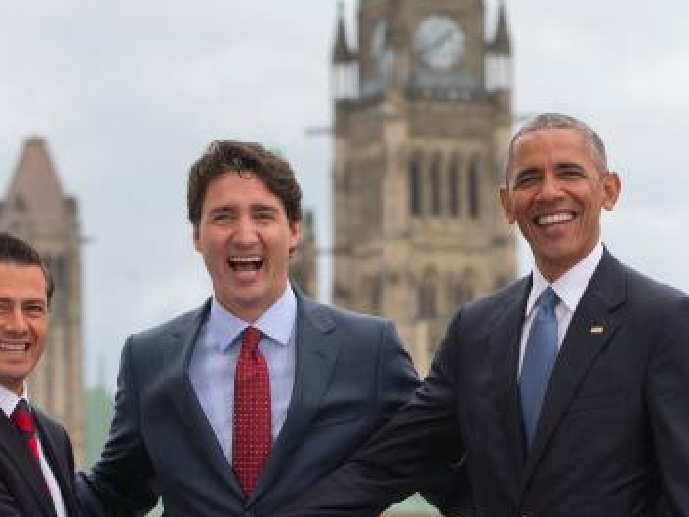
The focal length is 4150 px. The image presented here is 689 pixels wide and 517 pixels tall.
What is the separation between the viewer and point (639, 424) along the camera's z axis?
18362mm

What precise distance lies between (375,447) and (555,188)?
150 cm

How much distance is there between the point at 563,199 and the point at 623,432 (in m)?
1.09

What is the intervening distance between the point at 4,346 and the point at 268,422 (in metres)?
1.30

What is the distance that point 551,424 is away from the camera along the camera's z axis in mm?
18360

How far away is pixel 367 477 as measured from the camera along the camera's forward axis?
18.9 m

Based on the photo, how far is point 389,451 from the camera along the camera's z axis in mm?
19012

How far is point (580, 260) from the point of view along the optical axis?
18678 millimetres

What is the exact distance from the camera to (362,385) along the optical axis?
19.3 metres

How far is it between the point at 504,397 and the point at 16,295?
2.29 m

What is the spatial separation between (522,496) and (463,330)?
2.82 ft

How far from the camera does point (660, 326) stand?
60.4 feet

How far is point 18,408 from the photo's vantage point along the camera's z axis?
19.1 m

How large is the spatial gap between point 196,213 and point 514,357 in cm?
179

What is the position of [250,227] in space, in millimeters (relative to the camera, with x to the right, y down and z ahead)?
(-433, -145, 19214)

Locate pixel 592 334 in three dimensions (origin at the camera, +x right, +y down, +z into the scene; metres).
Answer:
(1.11, 0.34, 18.48)

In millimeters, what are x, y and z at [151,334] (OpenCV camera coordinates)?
(-914, 360, 19673)

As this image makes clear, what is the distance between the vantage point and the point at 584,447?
721 inches
